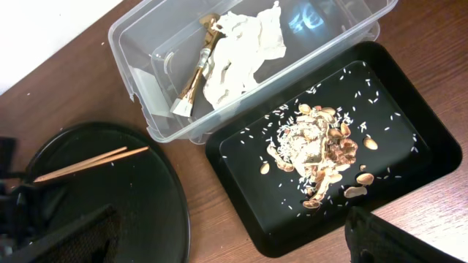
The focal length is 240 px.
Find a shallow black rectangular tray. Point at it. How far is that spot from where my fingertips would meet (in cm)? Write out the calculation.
Where the fingertips would meet: pixel (231, 218), depth ≈ 9.5 cm
Shallow black rectangular tray: pixel (283, 225), depth ≈ 34.3 cm
Forward = object depth − fingertip depth = 34.3 − 9.5 = 24.8 cm
Right of the fingertips ≈ 7.5 cm
Down from the fingertips ≈ 10.2 cm
Total distance = √(forward² + right² + down²) = √(24.8² + 7.5² + 10.2²) = 27.8 cm
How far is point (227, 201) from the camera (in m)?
0.368
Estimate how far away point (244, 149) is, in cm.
36.6
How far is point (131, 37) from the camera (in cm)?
34.6
